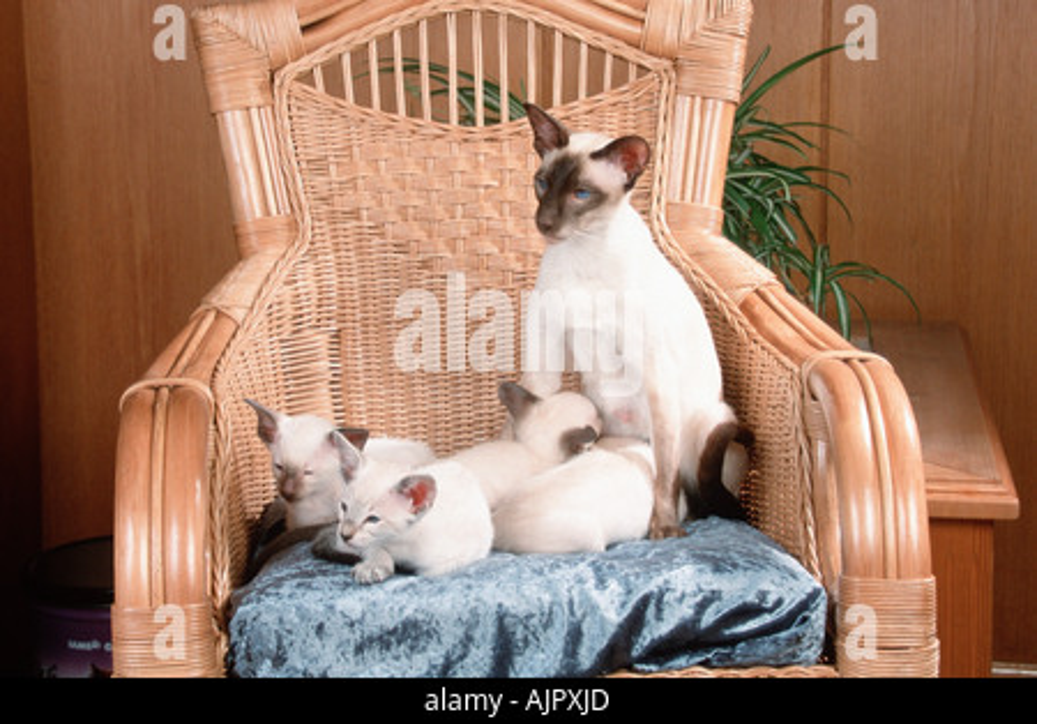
<question>Is the spot at pixel (464, 337) nearer than 4 meters to the camera or not?
A: No
B: Yes</question>
<answer>B: Yes</answer>
<question>I need to know if the blue velvet cushion is closer than 0.7 meters to the camera.
A: No
B: Yes</question>
<answer>A: No</answer>
<question>Given the purple container and the spot at pixel (975, 157), return the one farther from the camera.
A: the spot at pixel (975, 157)
B: the purple container</question>
<answer>A: the spot at pixel (975, 157)</answer>
<question>If I'm looking through this camera, how far away is the wooden cabinet?
A: 1.9 meters
B: 1.1 meters</question>
<answer>A: 1.9 meters</answer>
<question>Give the depth of the spot at pixel (782, 349) relative to the camera.
A: 0.5 meters
B: 0.9 meters
C: 0.2 meters
D: 1.7 meters</question>
<answer>D: 1.7 meters</answer>
<question>Camera-to-spot at pixel (282, 97) range?
A: 4.0 meters
B: 1.9 meters
C: 8.5 meters
D: 0.9 meters</question>
<answer>B: 1.9 meters</answer>
<question>what depth is the potted plant at
A: 2.1 meters
B: 1.2 meters</question>
<answer>A: 2.1 meters</answer>
